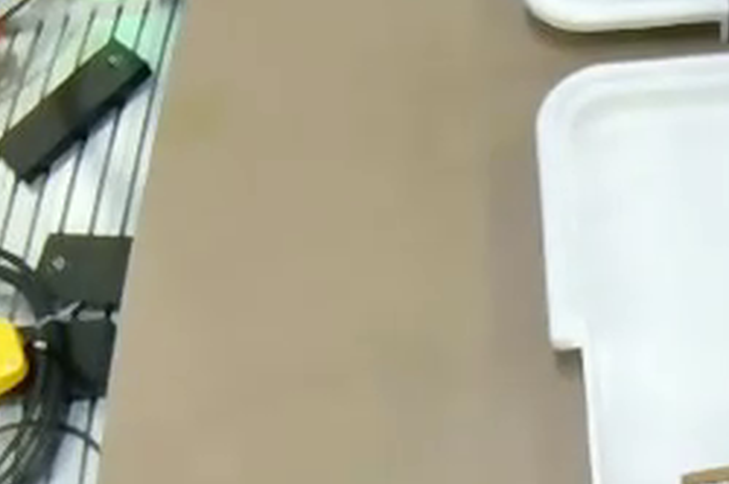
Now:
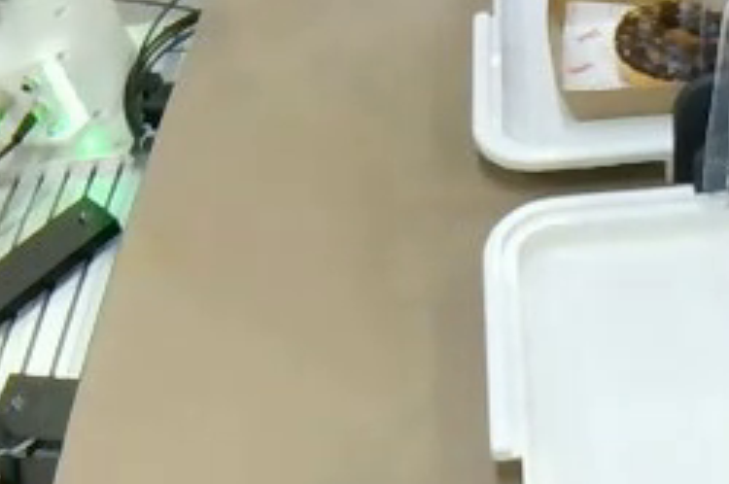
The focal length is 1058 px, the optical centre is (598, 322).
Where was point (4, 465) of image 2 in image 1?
[51, 332]
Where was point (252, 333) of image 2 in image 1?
[301, 207]
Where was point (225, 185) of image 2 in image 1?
[264, 43]
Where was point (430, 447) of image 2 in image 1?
[488, 329]
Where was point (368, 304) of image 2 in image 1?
[419, 174]
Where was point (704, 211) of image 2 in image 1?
out of view
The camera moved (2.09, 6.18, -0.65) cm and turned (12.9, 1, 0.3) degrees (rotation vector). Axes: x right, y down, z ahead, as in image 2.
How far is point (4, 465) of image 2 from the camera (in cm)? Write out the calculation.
Match in image 1: (51, 332)
Lens distortion: too large to triangulate
Depth ≈ 69.8 cm
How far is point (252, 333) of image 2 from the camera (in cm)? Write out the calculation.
Match in image 1: (301, 207)
Lens distortion: too large to triangulate
Depth ≈ 60.3 cm
